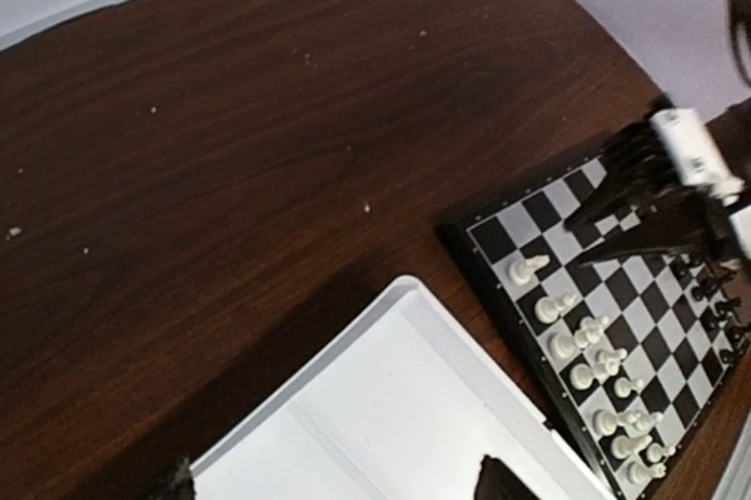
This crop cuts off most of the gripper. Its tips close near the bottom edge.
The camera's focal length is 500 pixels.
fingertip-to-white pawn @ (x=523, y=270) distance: 0.289 m
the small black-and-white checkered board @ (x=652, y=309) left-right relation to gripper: right
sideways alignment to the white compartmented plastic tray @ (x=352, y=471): right by 0.010 m
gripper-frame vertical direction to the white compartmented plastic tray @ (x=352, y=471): down
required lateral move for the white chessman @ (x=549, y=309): right
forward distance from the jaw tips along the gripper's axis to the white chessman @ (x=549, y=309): 0.224 m
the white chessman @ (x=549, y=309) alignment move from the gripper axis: right by 0.157 m and down by 0.109 m
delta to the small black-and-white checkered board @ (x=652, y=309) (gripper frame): right by 0.281 m, down by 0.136 m and forward by 0.254 m
